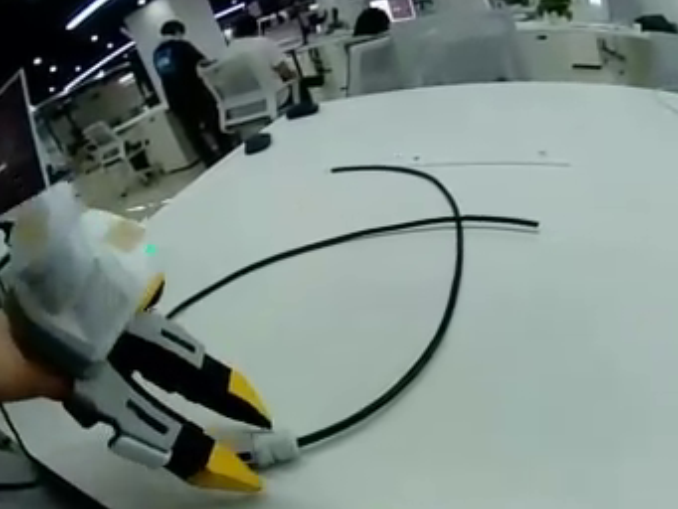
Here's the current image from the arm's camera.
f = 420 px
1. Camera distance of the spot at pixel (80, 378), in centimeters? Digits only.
17.3
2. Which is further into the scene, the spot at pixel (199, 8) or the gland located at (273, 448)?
spot at pixel (199, 8)
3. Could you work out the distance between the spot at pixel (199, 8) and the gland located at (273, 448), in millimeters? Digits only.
6395
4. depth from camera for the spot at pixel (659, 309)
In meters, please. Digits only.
0.278
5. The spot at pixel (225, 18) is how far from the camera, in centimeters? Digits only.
527.8
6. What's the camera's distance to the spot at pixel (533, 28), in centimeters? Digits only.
294.6
